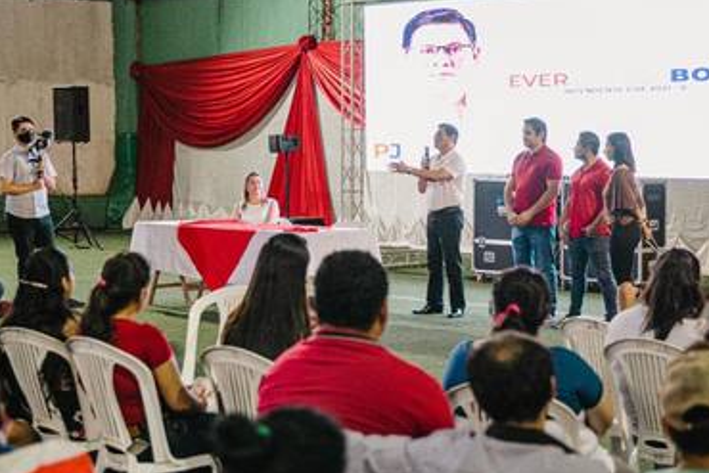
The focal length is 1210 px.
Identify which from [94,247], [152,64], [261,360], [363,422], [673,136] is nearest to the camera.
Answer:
[363,422]

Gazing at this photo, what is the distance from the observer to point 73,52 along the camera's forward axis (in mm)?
17290

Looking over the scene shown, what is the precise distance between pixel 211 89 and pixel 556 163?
848 cm

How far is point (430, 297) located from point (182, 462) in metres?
5.41

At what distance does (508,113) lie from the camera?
1108 cm

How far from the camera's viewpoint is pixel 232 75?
1578cm

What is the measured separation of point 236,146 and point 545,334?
8.53 metres

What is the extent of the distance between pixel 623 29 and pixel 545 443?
27.4 ft

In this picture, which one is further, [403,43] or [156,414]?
[403,43]

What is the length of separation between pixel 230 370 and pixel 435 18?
8.24m

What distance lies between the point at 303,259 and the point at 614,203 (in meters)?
4.52

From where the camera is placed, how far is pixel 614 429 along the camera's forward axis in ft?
15.5

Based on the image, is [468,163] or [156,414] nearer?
[156,414]

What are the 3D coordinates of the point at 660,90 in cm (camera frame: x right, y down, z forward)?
(256, -122, 1009)

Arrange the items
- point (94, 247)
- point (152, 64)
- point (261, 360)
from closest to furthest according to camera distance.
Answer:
1. point (261, 360)
2. point (94, 247)
3. point (152, 64)

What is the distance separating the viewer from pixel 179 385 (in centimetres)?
373

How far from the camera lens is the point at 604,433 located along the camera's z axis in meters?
3.45

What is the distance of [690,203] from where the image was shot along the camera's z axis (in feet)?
37.6

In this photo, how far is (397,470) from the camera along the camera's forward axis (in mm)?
2485

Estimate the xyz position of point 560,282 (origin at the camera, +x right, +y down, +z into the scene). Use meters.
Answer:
(1.88, 0.42, 10.97)

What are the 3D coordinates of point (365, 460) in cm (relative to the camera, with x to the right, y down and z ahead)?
(2, 47, 253)

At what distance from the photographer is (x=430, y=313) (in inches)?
355

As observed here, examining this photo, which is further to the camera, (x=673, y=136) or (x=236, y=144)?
(x=236, y=144)
